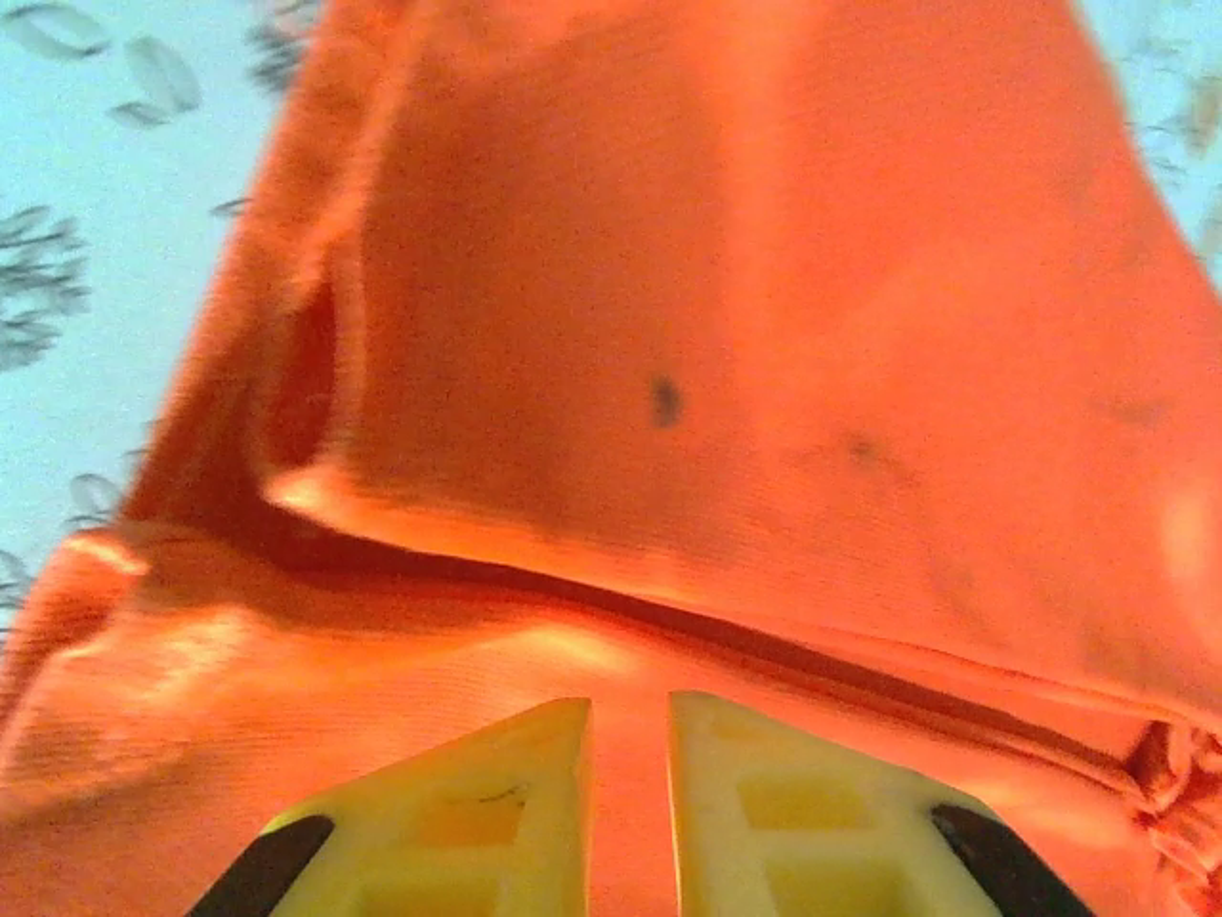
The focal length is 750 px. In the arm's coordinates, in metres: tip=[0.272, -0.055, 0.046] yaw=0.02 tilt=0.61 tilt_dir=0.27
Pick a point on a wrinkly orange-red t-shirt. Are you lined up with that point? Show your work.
Wrinkly orange-red t-shirt: at (745, 352)
Going straight down, the gripper lands at: (537, 644)
Error right in the picture ~ 0.042 m
Error up in the picture ~ 0.039 m
Picture right, in the arm's axes = (cos(yaw), sin(yaw)) = (cos(0.02), sin(0.02)) = (1.000, 0.020)
Picture up, in the arm's axes = (-sin(yaw), cos(yaw)) = (-0.020, 1.000)
Move = error right * picture right + error up * picture up = 0.042 * (1.000, 0.020) + 0.039 * (-0.020, 1.000) = (0.041, 0.040) m
Target = tip + move = (0.272, -0.055) + (0.041, 0.040) = (0.313, -0.015) m
Distance to move = sqrt(0.041**2 + 0.040**2) = 0.057 m
Lined up (within 0.02 m)? 0.057 >= 0.02, so no
